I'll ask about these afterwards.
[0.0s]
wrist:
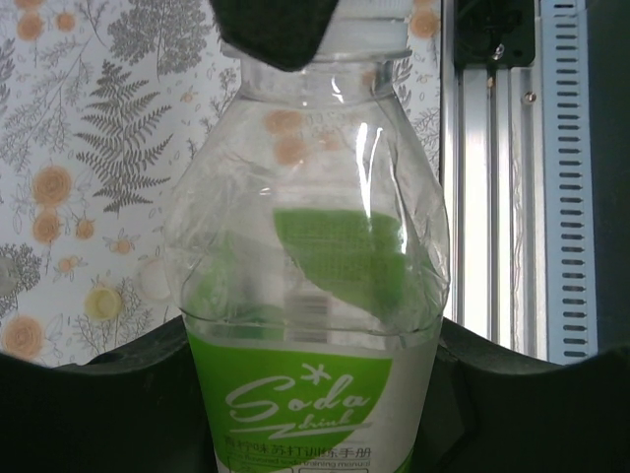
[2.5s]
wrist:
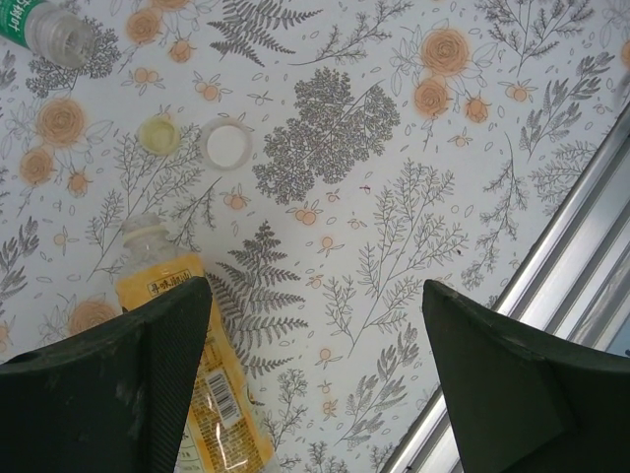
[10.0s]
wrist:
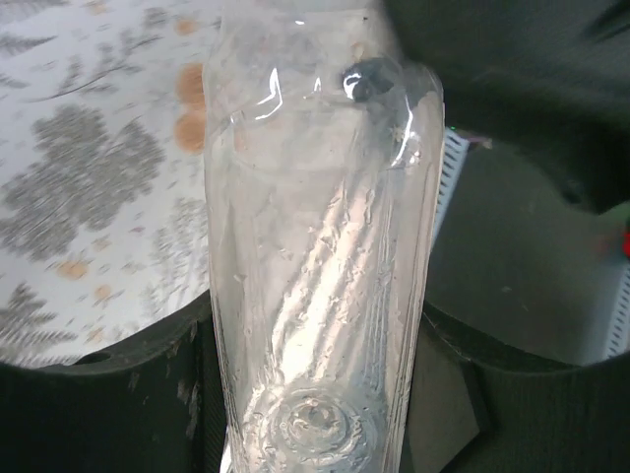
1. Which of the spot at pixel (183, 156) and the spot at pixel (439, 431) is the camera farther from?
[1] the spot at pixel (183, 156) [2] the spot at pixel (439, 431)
1
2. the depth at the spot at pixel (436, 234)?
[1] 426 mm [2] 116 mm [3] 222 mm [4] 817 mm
1
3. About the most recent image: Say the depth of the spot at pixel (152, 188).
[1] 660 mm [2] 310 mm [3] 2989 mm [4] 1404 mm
2
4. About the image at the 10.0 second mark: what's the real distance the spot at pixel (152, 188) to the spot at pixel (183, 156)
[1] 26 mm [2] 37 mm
2
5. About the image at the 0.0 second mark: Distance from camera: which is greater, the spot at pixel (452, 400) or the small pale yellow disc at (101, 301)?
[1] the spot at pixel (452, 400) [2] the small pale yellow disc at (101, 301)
2
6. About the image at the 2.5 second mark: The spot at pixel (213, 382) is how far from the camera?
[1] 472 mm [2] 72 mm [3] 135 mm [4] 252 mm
4
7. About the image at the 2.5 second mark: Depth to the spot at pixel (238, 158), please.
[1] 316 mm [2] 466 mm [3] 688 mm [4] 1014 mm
1
